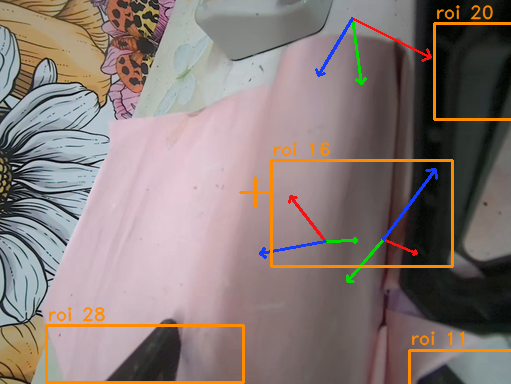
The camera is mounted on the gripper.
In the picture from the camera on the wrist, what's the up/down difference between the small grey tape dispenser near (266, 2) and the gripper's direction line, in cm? up: 10.3
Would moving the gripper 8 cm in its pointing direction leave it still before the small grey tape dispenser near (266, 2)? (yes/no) yes
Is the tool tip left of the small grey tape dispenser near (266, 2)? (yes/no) no
